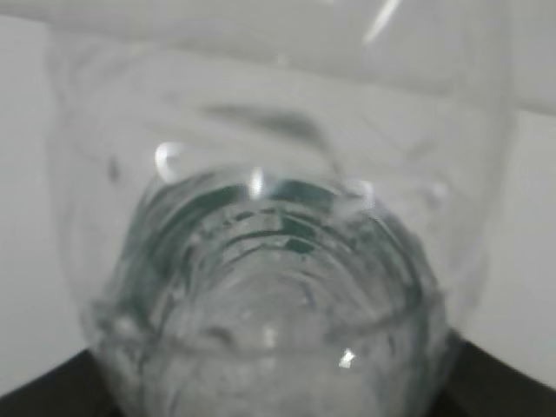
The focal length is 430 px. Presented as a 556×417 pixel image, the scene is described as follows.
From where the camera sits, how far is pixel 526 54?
331mm

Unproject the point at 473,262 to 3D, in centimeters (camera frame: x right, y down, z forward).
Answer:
(9.5, 3.4, 21.2)

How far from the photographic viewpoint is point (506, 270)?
0.692 ft

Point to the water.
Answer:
[261, 374]

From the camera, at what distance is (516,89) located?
35.2 cm

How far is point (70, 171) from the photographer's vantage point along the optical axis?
237mm

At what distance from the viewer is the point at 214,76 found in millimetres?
341

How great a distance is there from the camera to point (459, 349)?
0.255 ft

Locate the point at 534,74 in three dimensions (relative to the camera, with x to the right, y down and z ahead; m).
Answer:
(0.202, -0.094, 0.340)

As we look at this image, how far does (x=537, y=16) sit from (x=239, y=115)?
0.229 metres

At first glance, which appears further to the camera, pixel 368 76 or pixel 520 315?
pixel 368 76

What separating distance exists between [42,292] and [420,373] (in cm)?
15.7

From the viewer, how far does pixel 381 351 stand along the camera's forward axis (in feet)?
0.311

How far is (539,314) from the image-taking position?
19.2cm

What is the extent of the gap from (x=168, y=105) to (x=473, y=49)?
239 millimetres

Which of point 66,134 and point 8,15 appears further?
point 8,15

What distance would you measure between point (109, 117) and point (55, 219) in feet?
0.329

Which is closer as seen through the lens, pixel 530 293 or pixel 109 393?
pixel 109 393
